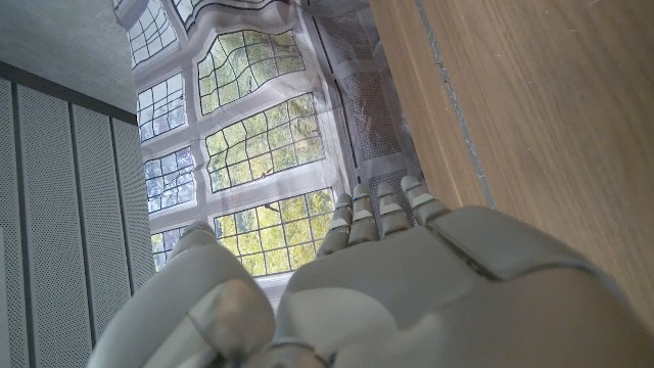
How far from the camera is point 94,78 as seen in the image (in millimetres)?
1216

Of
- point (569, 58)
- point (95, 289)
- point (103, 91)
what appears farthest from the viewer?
point (103, 91)

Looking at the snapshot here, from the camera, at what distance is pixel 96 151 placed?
128.6 cm

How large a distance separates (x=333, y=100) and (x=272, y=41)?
24.3 centimetres

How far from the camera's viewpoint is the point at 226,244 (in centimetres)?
60.9

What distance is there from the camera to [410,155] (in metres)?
0.55

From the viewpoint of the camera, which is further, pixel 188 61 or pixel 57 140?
pixel 57 140

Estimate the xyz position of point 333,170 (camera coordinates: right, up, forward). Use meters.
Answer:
(0.028, 0.043, 0.544)

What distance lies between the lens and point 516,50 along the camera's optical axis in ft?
0.59

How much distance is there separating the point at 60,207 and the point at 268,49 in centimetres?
126.0

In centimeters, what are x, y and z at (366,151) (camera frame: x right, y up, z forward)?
(10.6, 8.3, 54.1)

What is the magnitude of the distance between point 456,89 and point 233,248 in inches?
22.64

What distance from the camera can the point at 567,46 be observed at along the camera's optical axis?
0.14 metres

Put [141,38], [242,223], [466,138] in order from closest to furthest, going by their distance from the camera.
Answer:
[466,138] → [242,223] → [141,38]

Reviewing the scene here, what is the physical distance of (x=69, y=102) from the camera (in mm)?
1220

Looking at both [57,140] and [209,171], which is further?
[57,140]

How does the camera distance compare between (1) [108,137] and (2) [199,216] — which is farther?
(1) [108,137]

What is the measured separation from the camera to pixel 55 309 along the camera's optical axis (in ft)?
3.18

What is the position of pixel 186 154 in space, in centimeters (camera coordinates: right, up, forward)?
(-41.3, 9.8, 69.3)

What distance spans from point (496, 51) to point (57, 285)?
1611 mm

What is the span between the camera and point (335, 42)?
1.971ft

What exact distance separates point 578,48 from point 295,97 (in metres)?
0.50

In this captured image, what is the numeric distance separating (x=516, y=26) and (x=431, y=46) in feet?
0.54
